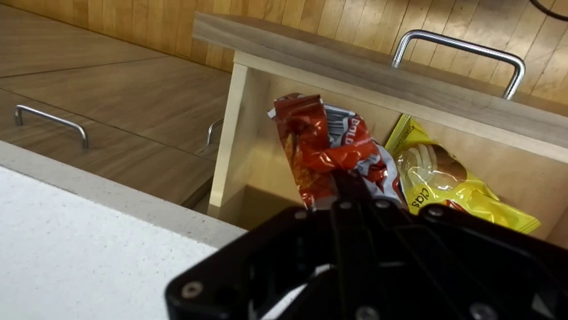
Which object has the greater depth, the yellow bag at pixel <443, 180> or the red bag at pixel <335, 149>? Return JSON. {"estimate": "yellow bag"}
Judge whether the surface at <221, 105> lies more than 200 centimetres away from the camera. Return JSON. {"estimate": false}
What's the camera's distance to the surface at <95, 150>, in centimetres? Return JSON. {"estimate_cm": 41.0}
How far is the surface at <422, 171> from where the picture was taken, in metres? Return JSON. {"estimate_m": 0.328}
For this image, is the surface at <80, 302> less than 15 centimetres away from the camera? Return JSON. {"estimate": false}
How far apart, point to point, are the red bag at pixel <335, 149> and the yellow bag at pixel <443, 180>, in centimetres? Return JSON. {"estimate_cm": 20.6}
